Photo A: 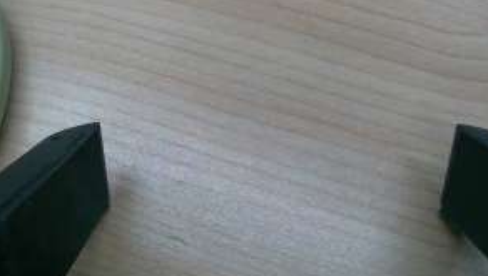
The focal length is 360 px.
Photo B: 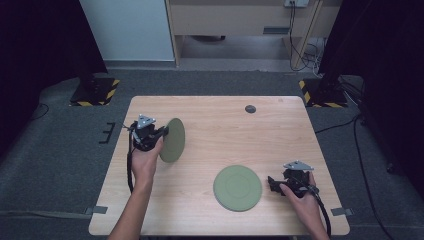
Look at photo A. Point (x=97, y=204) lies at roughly 8 centimeters from the camera.
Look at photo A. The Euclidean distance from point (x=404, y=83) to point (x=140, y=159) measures 8 centimeters.
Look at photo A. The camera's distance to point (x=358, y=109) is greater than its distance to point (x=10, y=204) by 6 centimeters.
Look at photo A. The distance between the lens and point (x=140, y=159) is 10 centimeters.
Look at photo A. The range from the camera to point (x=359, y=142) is 11 centimeters.
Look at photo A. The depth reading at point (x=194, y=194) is 10 centimeters.
